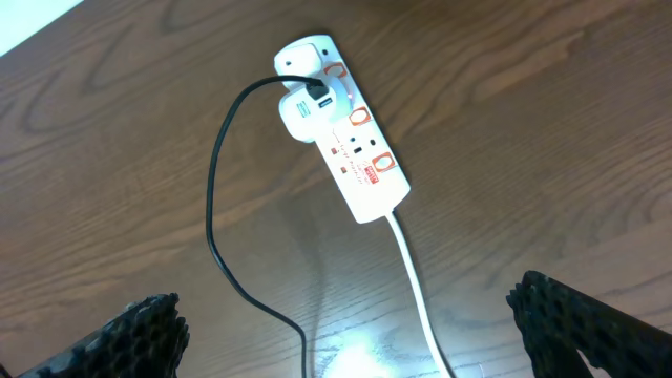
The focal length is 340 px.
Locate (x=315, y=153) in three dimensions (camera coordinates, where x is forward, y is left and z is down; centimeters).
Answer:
(38.4, 2.0, -3.8)

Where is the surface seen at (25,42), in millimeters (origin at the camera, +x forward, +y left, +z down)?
(452, 411, -194)

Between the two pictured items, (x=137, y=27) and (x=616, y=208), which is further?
(x=137, y=27)

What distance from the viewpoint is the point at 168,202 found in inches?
16.37

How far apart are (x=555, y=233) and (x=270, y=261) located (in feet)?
1.00

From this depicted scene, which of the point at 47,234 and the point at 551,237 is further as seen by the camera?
the point at 47,234

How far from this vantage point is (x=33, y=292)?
1.477 feet

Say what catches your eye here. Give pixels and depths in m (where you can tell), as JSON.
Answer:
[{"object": "strip", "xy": [357, 158], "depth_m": 0.348}, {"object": "table", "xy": [348, 309], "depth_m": 0.377}, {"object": "black cable", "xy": [209, 208]}]

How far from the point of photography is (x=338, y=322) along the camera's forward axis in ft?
1.24

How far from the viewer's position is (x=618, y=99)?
1.085 ft

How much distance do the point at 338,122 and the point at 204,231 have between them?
209 mm

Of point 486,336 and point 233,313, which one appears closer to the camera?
point 486,336

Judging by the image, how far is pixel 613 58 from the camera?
33.2 cm

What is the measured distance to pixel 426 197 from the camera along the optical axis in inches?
14.28

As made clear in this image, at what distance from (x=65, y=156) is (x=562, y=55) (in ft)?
1.96

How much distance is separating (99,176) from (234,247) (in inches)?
8.05

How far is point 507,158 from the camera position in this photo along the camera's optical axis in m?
0.35

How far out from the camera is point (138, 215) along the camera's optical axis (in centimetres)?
42.3
